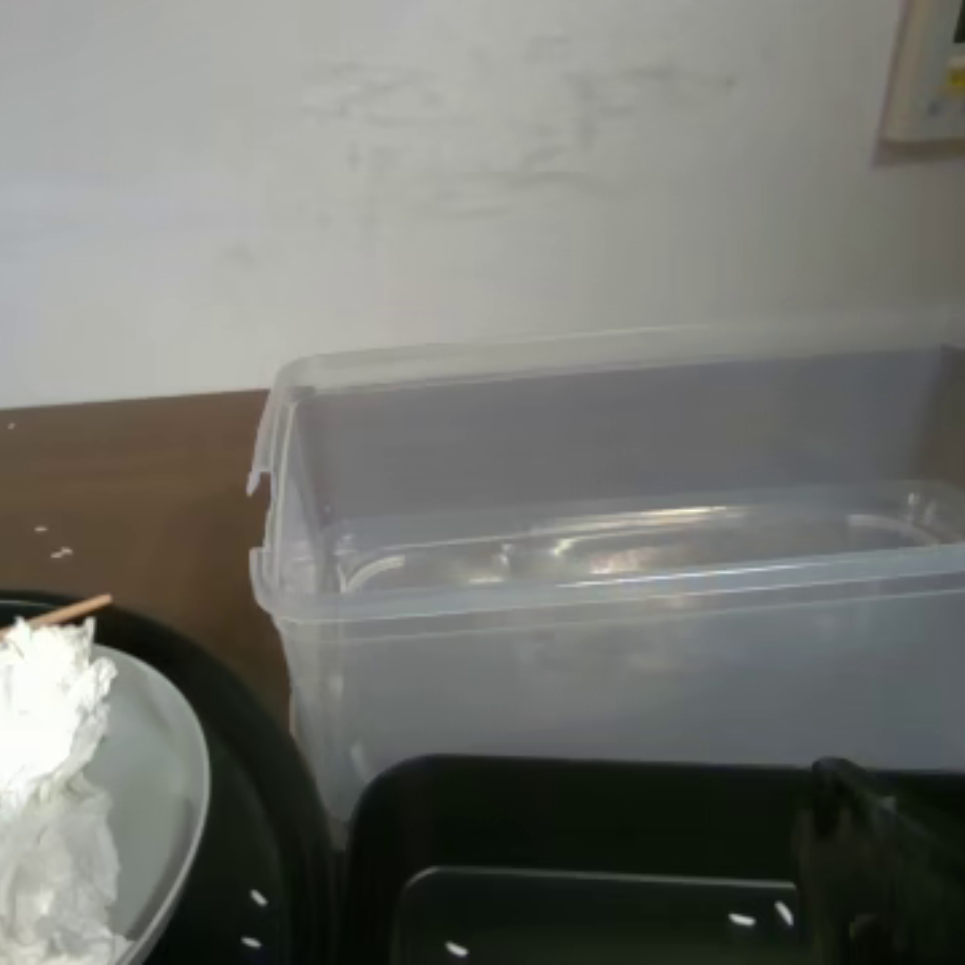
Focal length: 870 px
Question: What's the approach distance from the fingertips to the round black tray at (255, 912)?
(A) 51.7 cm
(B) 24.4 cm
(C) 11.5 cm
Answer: (C) 11.5 cm

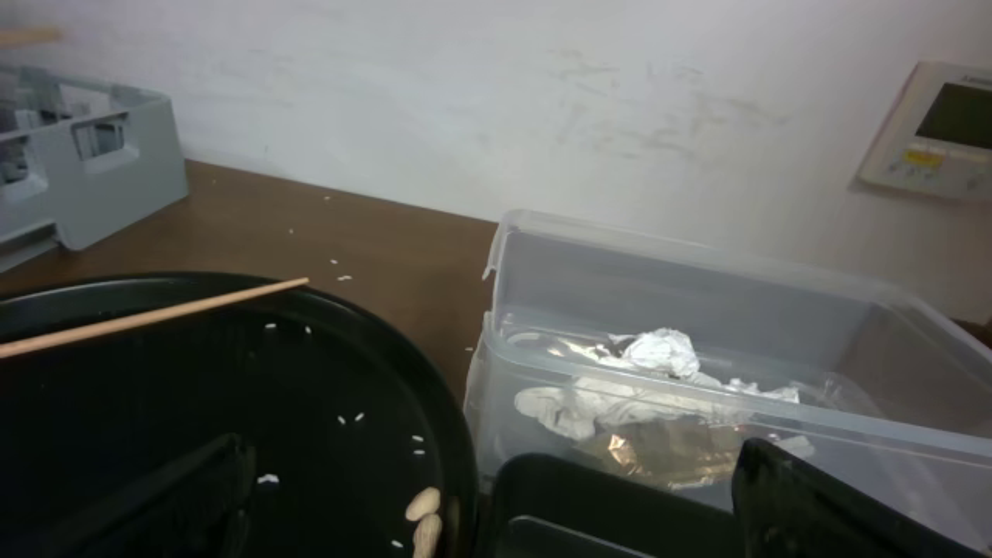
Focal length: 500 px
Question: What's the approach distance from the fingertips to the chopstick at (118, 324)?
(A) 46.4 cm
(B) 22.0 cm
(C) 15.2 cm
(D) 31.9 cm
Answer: (B) 22.0 cm

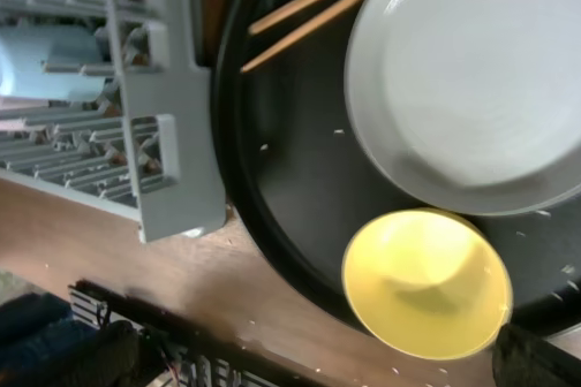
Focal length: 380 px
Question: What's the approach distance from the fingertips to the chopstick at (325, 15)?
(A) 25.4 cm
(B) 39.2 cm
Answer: (A) 25.4 cm

